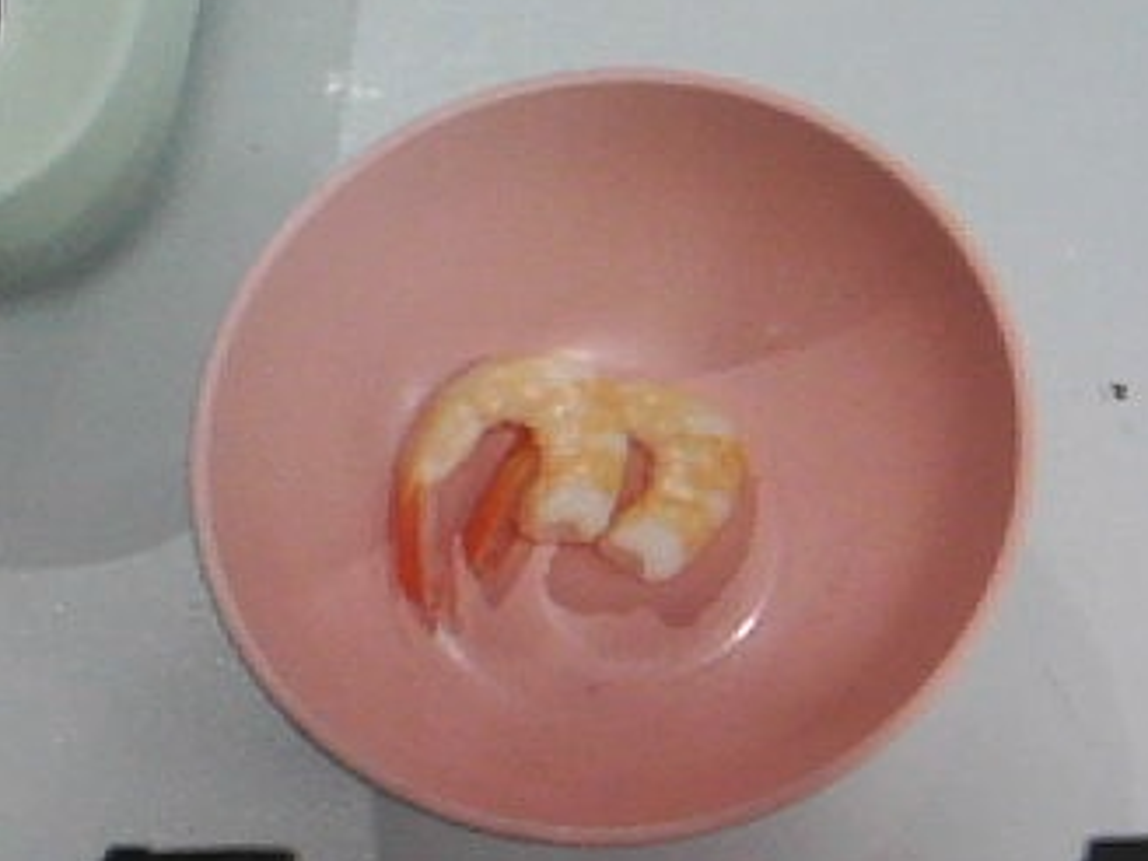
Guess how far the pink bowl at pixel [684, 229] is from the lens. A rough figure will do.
approx. 13 inches
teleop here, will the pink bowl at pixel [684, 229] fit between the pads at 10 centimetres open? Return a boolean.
false
